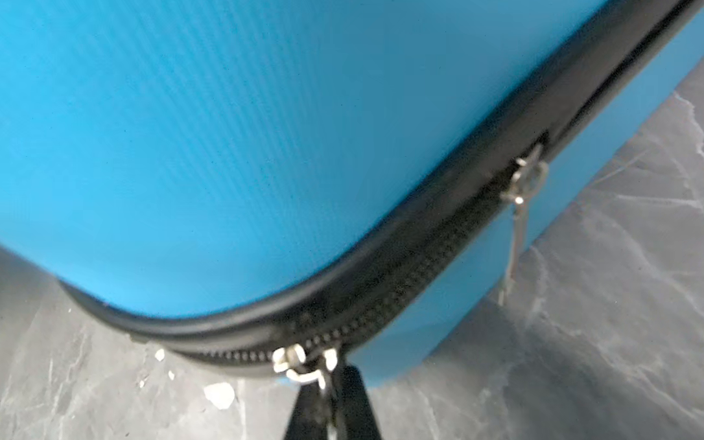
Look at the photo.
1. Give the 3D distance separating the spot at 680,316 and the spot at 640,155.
About 67mm apart.
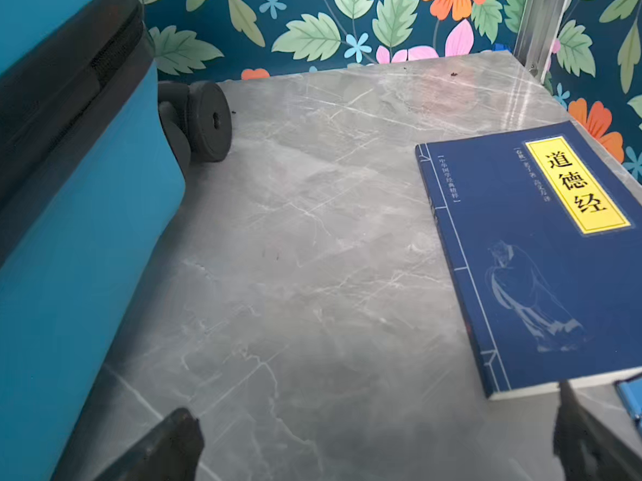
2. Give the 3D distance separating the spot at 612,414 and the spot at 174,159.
About 263mm apart.
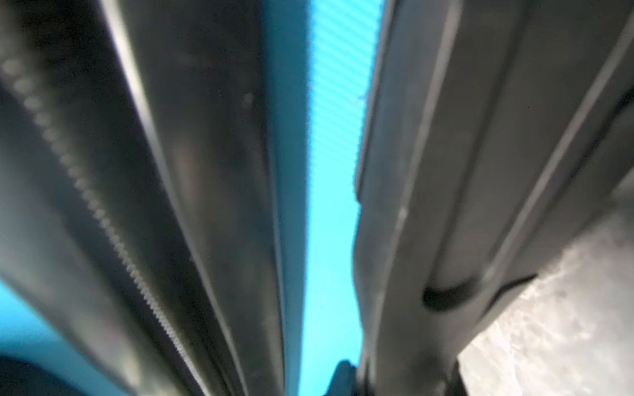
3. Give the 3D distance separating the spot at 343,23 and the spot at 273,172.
About 25mm apart.
